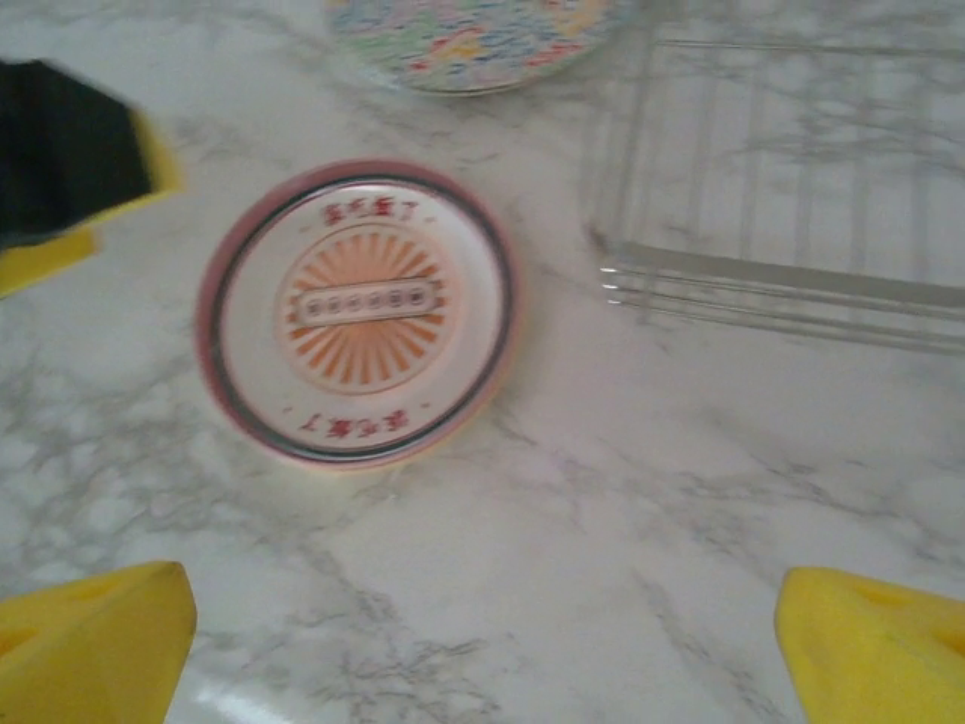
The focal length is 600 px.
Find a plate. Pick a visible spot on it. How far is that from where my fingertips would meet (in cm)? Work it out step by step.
Where the fingertips would meet: at (486, 596), depth ~ 9.3 cm
Plate: at (359, 297), depth ~ 37.1 cm
Ahead = object depth - fingertip depth = 37.1 - 9.3 = 27.8 cm
Right of the fingertips ~ -7.7 cm
Down from the fingertips ~ -7.9 cm
Straight-line distance = sqrt(ahead**2 + right**2 + down**2) = sqrt(27.8**2 + (-7.7)**2 + (-7.9)**2) = 29.9 cm
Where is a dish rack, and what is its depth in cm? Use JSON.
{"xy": [772, 180], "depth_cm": 37.4}
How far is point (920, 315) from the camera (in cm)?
33.1
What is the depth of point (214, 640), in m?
0.332
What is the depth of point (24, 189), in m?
0.207
